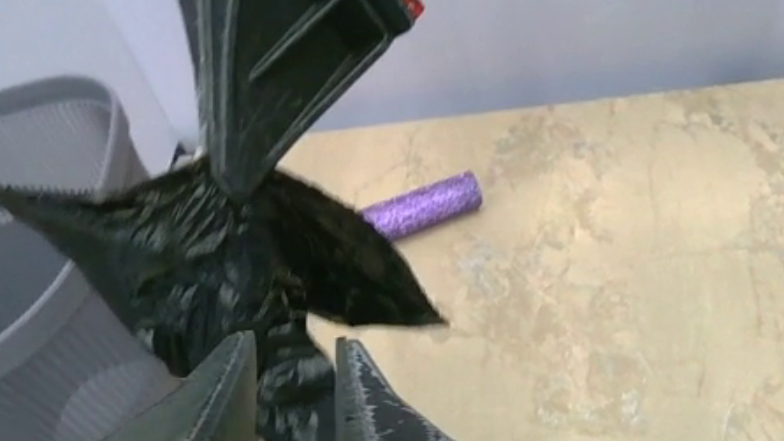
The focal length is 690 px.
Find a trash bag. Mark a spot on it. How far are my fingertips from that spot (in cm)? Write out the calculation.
Where the fingertips would meet: at (293, 356), depth ≈ 14.8 cm
Trash bag: at (192, 264), depth ≈ 22.1 cm
Ahead = object depth - fingertip depth = 22.1 - 14.8 = 7.3 cm
Right of the fingertips ≈ -3.7 cm
Down from the fingertips ≈ -1.7 cm
Total distance = √(ahead² + right² + down²) = √(7.3² + (-3.7)² + (-1.7)²) = 8.4 cm
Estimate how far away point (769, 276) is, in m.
0.550
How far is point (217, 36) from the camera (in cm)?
21.4
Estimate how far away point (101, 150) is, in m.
0.488
